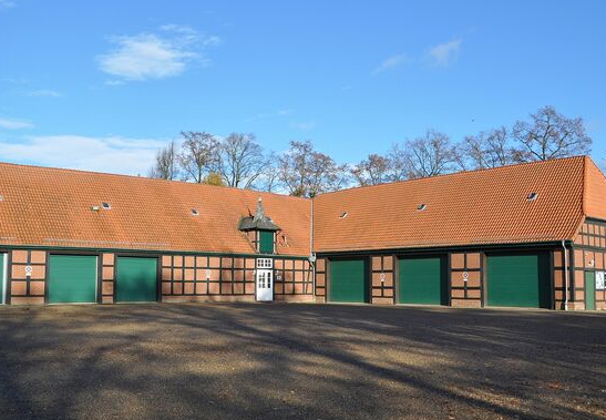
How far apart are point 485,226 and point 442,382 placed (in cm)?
2316

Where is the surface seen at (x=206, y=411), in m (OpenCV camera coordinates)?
(-1.04, 2.18, 7.76)

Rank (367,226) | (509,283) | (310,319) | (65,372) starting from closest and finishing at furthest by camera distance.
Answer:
(65,372), (310,319), (509,283), (367,226)

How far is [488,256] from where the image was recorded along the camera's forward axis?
31459mm

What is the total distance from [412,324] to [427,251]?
14.2 m

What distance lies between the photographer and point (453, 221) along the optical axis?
3378 cm

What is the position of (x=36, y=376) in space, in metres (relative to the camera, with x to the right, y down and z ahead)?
(-3.70, 2.31, 9.91)

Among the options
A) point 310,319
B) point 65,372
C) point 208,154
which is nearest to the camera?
point 65,372

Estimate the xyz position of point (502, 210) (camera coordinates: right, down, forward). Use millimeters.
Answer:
(9027, 0, 32515)

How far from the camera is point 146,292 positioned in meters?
33.2

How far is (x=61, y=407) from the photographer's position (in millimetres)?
7887

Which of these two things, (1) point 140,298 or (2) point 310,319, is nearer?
(2) point 310,319

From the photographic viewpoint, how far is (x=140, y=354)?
1239 centimetres

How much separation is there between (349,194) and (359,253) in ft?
21.5

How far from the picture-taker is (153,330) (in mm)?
16688

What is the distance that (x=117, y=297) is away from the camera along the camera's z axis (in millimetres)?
32190

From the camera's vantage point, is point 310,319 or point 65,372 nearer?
point 65,372

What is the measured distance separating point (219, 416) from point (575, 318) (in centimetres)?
1820

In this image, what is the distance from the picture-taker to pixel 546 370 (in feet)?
36.2

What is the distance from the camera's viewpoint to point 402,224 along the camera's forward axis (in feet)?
118

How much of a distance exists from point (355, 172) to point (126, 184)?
25836 mm

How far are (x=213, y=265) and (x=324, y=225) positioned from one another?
8581mm

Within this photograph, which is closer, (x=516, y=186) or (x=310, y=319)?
(x=310, y=319)
